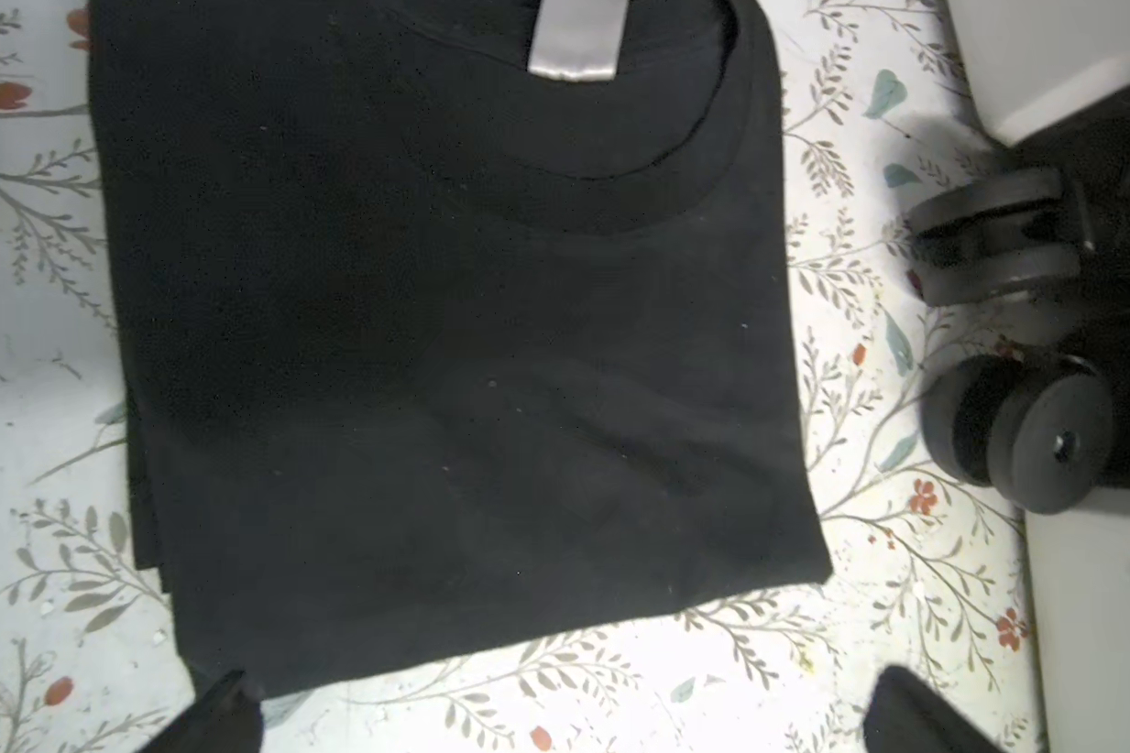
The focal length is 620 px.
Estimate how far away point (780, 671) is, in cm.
25.2
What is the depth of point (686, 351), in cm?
23.6
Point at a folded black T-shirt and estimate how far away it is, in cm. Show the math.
Pixel: (443, 324)
Edges: (113, 291), (783, 220)
Size in pixels = √((783 − 113)² + (291 − 220)²) = 674 px
Actual size ≈ 24.2 cm
Depth = focal length × actual size / size in pixels = 620 × 24.2 / 674 = 22.3 cm
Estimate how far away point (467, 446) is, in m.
0.201
